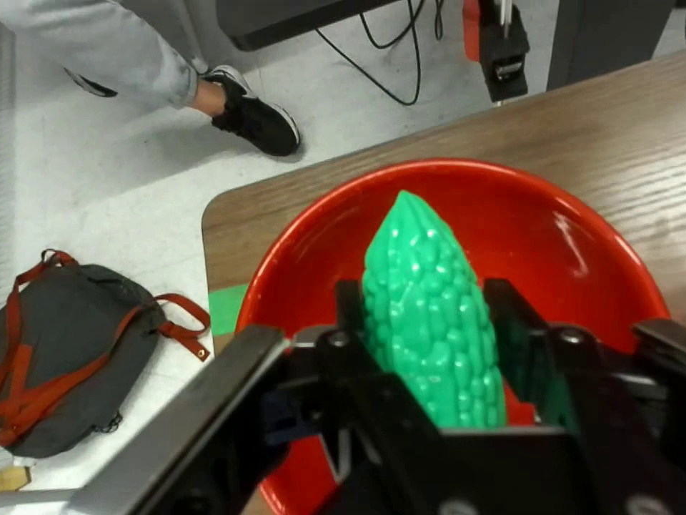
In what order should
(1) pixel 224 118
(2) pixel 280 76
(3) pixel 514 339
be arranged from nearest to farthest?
(3) pixel 514 339 → (1) pixel 224 118 → (2) pixel 280 76

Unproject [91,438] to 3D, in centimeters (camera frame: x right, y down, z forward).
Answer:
(-49.8, 35.8, 103.3)

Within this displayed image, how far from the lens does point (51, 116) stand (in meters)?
1.345

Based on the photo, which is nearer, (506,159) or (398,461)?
(398,461)

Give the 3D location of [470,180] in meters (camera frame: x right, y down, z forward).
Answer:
(0.052, -0.031, 0.214)

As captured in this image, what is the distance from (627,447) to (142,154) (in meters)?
1.269

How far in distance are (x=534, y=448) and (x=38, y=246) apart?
1366 millimetres

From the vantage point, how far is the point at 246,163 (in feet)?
3.662

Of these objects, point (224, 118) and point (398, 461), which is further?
point (224, 118)

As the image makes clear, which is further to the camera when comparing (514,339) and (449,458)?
(514,339)

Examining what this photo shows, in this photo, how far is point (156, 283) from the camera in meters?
1.103

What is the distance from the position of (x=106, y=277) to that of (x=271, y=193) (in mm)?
943

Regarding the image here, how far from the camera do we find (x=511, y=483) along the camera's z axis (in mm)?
84

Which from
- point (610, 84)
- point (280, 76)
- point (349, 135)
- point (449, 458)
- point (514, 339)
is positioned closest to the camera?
point (449, 458)

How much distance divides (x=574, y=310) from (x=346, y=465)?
0.456 feet

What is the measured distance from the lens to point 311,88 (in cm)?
112.5

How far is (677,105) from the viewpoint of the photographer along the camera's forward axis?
250mm

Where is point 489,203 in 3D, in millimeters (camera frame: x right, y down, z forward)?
(61, -22, 218)

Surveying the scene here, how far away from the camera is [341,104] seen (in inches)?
43.01

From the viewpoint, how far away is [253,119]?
0.985m

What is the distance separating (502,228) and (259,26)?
7.30 inches

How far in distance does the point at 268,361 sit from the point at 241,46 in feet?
0.824

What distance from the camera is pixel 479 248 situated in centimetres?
23.6
